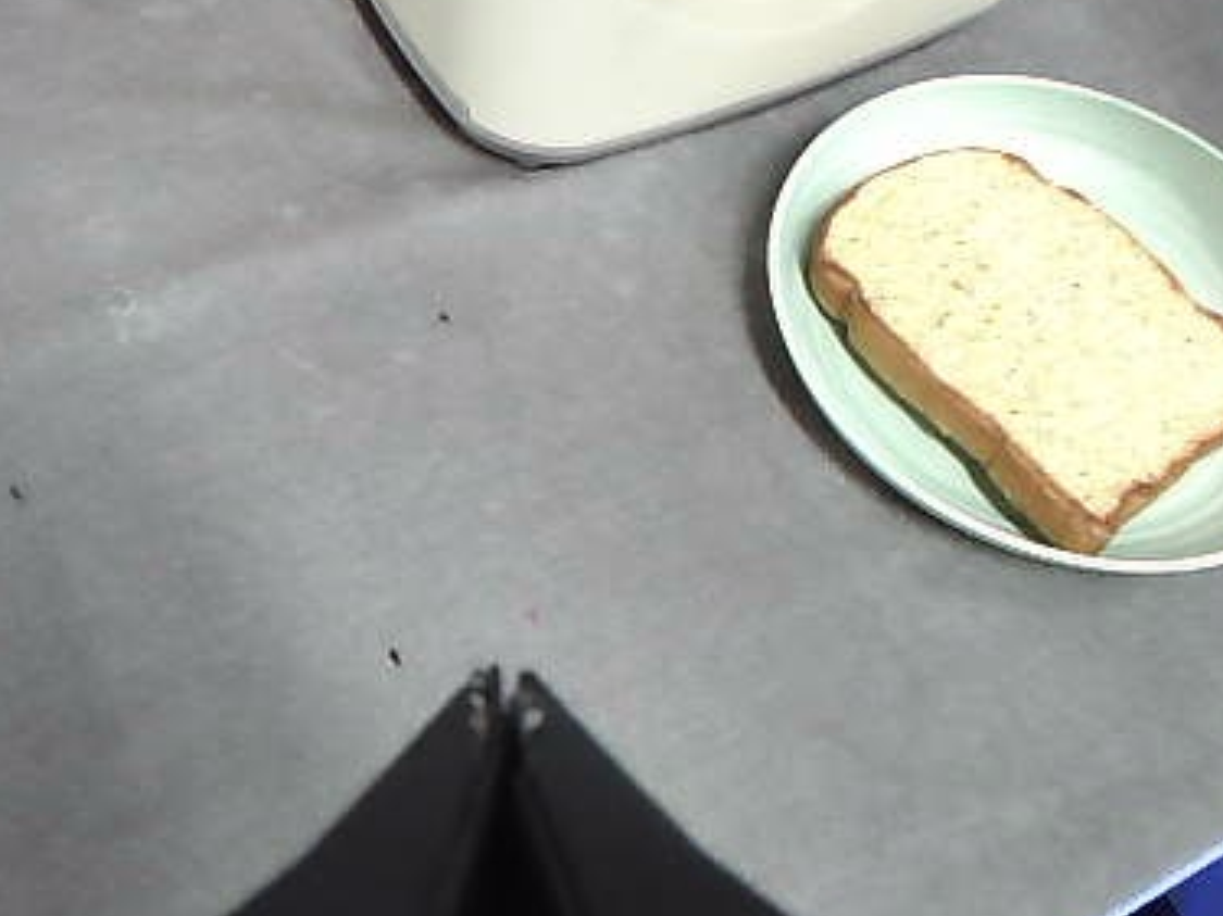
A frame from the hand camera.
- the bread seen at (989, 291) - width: 13.8 cm.
